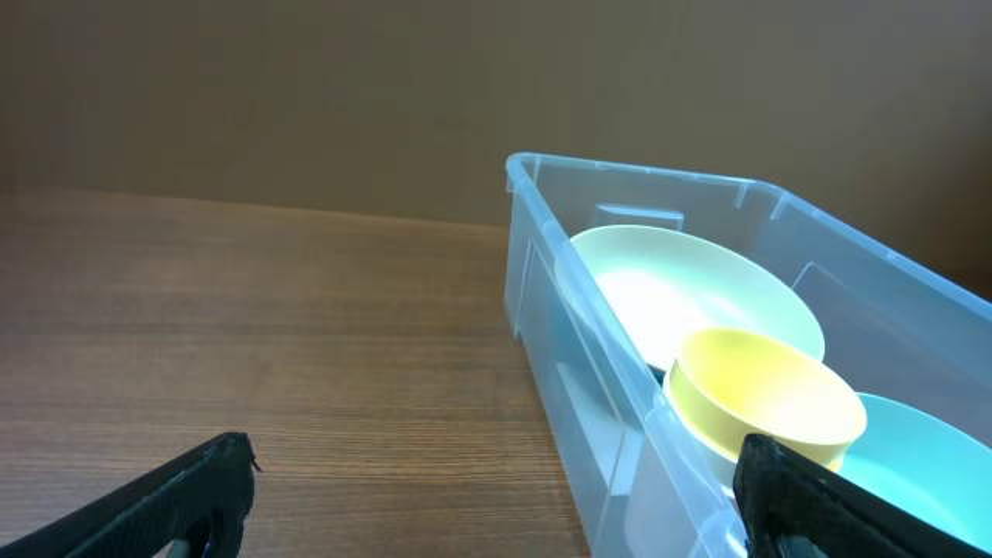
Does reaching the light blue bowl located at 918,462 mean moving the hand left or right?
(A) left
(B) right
B
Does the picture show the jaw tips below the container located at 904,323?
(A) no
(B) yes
B
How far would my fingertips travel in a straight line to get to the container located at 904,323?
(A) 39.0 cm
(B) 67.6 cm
A
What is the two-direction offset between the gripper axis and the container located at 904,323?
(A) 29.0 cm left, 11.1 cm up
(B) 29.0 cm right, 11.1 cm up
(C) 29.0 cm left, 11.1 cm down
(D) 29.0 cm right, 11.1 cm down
D
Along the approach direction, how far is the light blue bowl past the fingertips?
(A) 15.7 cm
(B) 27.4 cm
A
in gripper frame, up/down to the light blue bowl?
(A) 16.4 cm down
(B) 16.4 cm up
A
